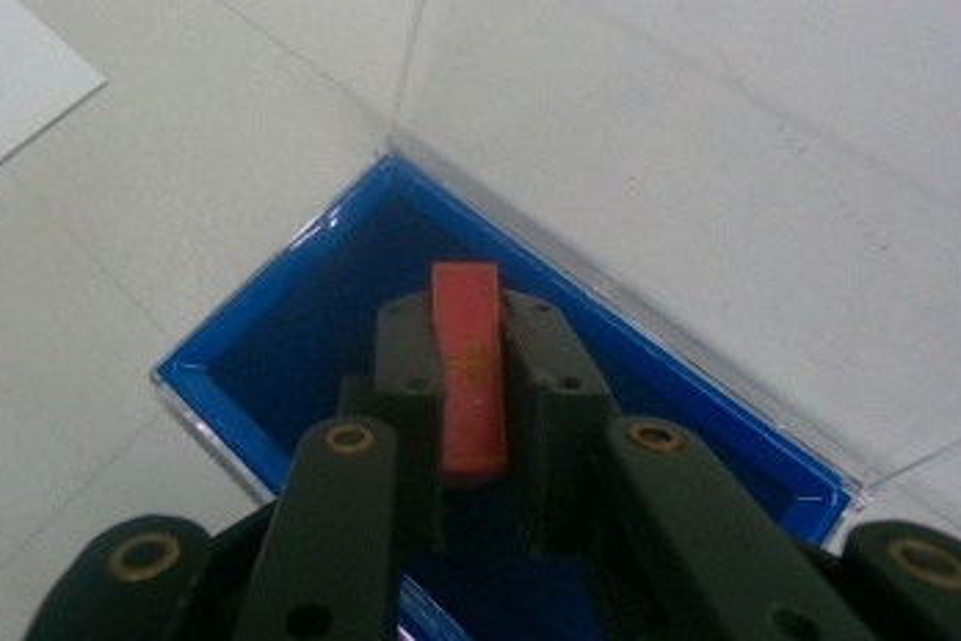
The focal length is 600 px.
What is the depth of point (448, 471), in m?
0.09
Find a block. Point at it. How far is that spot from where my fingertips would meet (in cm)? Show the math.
Where the fingertips would meet: at (457, 343), depth ≈ 11.2 cm
Block: at (468, 366), depth ≈ 9.5 cm
Forward = object depth - fingertip depth = 9.5 - 11.2 = -1.7 cm
Right of the fingertips ≈ 0.0 cm
Down from the fingertips ≈ 0.3 cm
Distance = √(forward² + right² + down²) = √((-1.7)² + 0.0² + 0.3²) = 1.7 cm
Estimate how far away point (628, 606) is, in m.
0.07
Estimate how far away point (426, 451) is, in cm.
7.8
